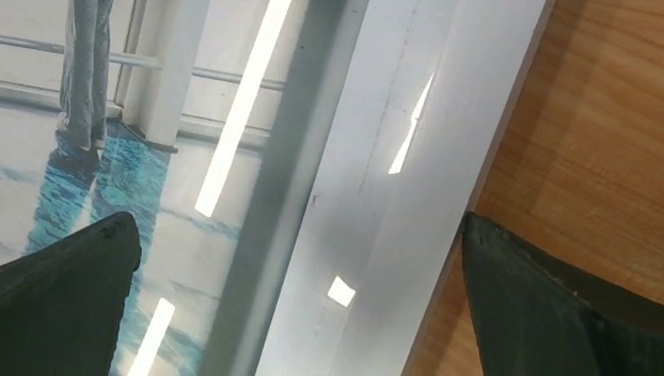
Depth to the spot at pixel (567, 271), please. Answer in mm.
About 101 millimetres.
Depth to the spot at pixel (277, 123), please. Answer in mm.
About 182 millimetres.
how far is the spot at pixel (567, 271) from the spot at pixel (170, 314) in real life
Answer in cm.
About 16.5 centimetres.
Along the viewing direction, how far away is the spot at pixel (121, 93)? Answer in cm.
About 21.2 centimetres.
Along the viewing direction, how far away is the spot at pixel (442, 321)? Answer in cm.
About 16.5 centimetres.
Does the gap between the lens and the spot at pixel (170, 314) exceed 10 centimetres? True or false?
True.
